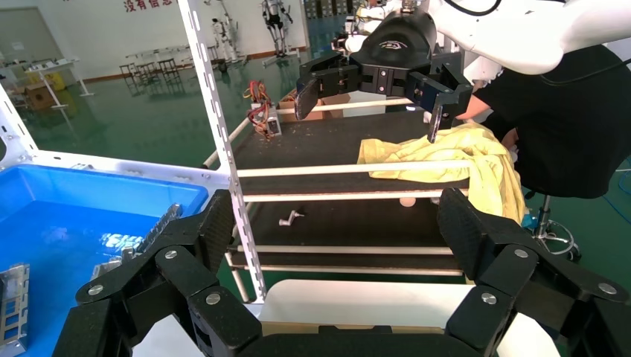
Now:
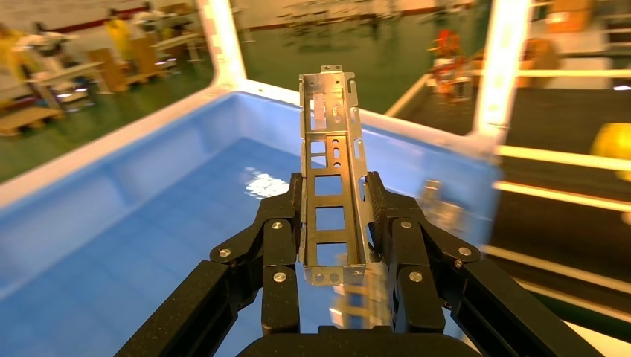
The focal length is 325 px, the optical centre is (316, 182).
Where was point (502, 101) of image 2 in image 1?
[226, 146]
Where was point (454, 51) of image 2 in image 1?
[262, 97]
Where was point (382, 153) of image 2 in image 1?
[141, 195]
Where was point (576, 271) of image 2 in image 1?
[370, 248]
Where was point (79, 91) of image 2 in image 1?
out of view
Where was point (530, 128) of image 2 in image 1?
[321, 149]
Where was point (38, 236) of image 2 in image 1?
out of view
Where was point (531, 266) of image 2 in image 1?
[341, 254]
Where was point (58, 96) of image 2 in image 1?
out of view
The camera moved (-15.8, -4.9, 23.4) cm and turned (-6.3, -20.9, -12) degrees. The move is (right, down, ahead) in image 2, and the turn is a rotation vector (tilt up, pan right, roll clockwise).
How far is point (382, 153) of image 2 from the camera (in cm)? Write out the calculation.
Same point in image 1: (141, 195)
Lens distortion: small
Without the rotation = (141, 195) rotated by (6.3, 20.9, 12) degrees = (277, 138)
Disparity in x = 277 - 382 = -105 px
Pixels from centre = 277 - 316 = -39 px
Depth = (focal length * move right - pixels from centre * move ahead) / disparity = (325 * (-15.8) - (-39) * 23.4) / (-105) = (-5135 - (-912.6)) / (-105) = -4222.4 / (-105) = 40.2 cm
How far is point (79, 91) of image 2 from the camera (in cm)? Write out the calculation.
Same point in image 1: out of view, so can't triangulate
Estimated depth ~ 333.7 cm
